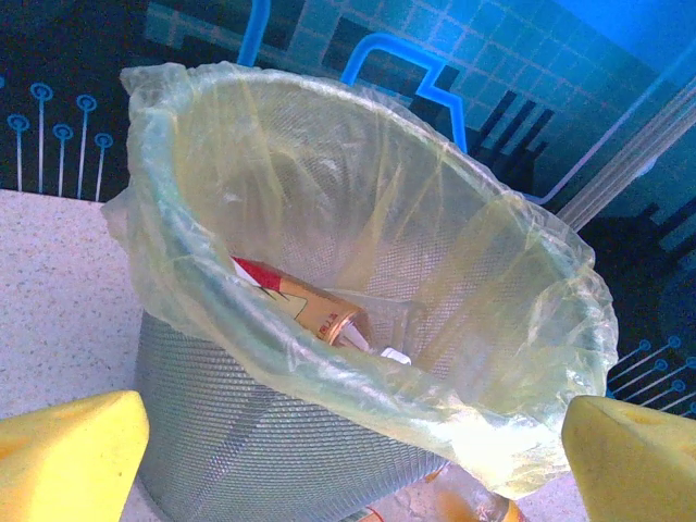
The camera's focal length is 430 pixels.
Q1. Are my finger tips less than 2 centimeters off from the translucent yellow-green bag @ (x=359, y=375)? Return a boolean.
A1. False

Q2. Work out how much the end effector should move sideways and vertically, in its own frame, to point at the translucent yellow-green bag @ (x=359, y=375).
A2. 0.2 centimeters to the right; 2.1 centimeters down

